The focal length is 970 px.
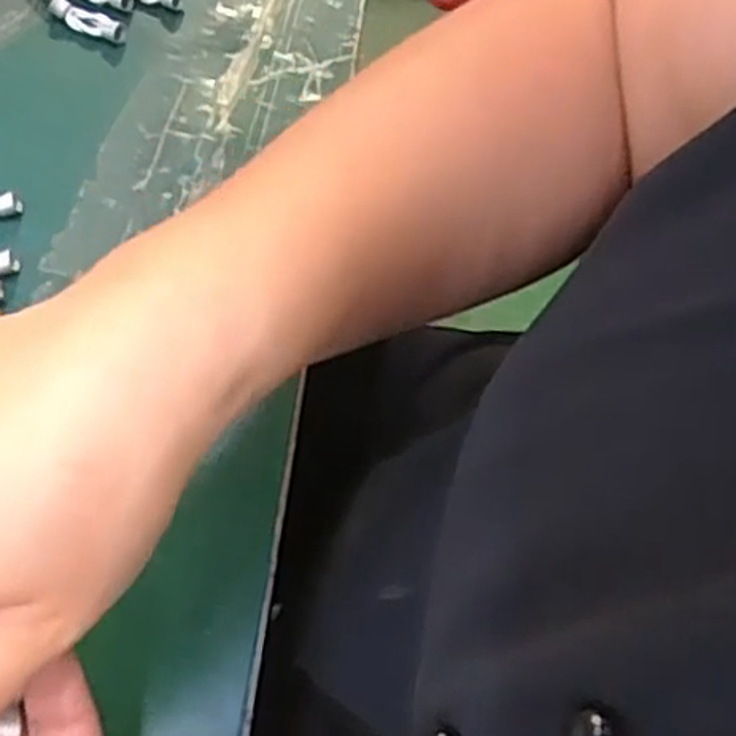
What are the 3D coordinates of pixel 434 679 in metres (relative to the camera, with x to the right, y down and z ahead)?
(0.012, 0.064, 0.214)

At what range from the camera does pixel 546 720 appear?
0.181 meters

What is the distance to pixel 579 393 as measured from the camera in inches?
8.30

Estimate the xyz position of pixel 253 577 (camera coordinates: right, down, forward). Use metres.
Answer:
(-0.038, 0.066, 0.316)

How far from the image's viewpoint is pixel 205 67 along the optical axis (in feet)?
1.314

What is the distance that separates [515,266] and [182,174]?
0.145 meters

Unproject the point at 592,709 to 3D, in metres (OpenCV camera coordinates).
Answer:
(0.035, 0.056, 0.175)

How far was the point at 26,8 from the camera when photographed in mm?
407

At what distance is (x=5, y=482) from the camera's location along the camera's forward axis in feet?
0.631

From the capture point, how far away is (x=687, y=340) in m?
0.201

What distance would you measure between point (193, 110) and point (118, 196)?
51mm

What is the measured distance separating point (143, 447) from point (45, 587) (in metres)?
0.036

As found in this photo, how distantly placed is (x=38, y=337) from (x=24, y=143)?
0.634 feet

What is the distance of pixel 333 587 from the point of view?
1.120 feet

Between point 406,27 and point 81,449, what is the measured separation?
4.286 feet

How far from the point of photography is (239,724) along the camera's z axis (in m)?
0.295

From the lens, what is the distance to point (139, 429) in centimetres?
20.6
